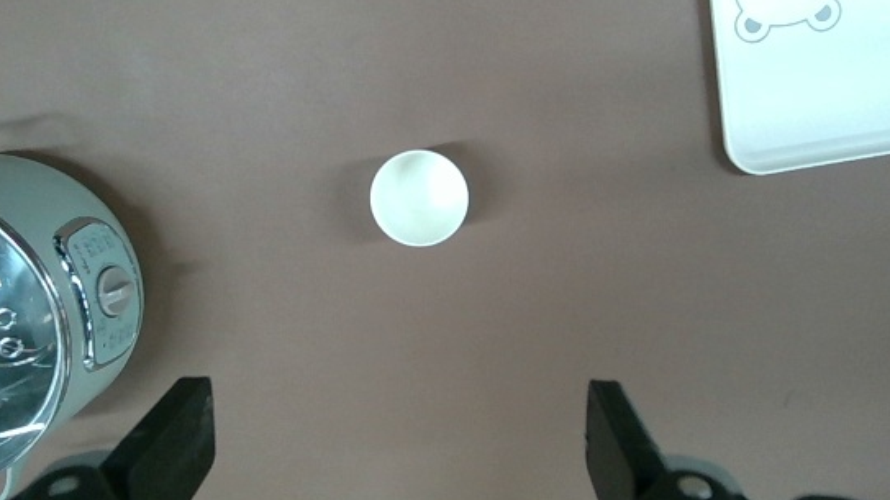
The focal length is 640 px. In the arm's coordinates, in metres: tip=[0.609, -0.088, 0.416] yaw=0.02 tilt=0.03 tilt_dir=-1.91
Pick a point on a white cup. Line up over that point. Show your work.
White cup: pixel (418, 199)
Spot straight below the gripper: (432, 202)
Gap right in the image ≈ -0.011 m
Gap up in the image ≈ 0.002 m
Image right, in the arm's axes = (cos(yaw), sin(yaw)) = (cos(0.02), sin(0.02)) = (1.000, 0.020)
Image up, in the arm's axes = (-sin(yaw), cos(yaw)) = (-0.020, 1.000)
Move = gap right * image right + gap up * image up = -0.011 * (1.000, 0.020) + 0.002 * (-0.020, 1.000) = (-0.011, 0.002) m
Target = tip + move = (0.609, -0.088) + (-0.011, 0.002) = (0.598, -0.086) m
Length of the move = sqrt((-0.011)^2 + 0.002^2) = 0.011 m
Lined up before the move (within 0.02 m)? 0.011 < 0.02, so yes
